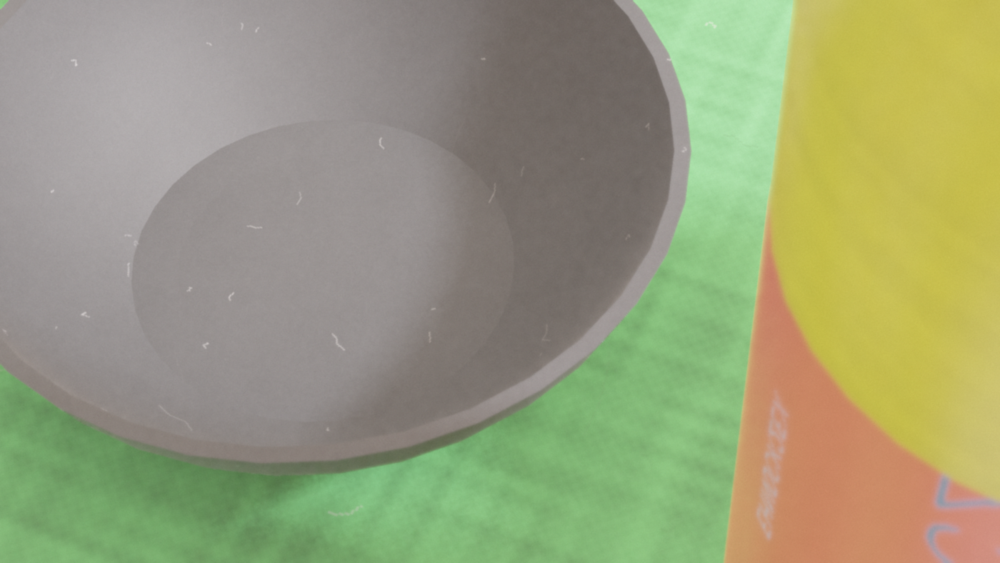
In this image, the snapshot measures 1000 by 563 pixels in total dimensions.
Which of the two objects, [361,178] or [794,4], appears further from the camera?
[361,178]

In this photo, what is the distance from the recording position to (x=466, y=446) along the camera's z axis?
0.395 metres

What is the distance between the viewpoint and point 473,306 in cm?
40.8

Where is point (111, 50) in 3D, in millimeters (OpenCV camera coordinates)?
(-74, -44, 424)

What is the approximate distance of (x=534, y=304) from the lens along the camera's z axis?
1.322 ft

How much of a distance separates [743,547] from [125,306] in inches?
6.77

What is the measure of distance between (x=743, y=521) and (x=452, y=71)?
0.601ft

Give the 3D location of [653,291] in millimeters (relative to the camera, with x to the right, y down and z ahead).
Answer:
(29, 2, 415)

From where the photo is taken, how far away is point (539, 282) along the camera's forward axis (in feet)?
1.333

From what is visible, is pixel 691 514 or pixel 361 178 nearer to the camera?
pixel 691 514

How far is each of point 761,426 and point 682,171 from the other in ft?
0.453

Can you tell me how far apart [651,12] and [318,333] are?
4.18 inches

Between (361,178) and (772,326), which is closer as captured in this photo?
(772,326)

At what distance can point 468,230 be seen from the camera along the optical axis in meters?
0.419

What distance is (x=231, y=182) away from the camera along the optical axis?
428 millimetres

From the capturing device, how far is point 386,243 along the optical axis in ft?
1.371

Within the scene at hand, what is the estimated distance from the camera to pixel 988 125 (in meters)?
0.182
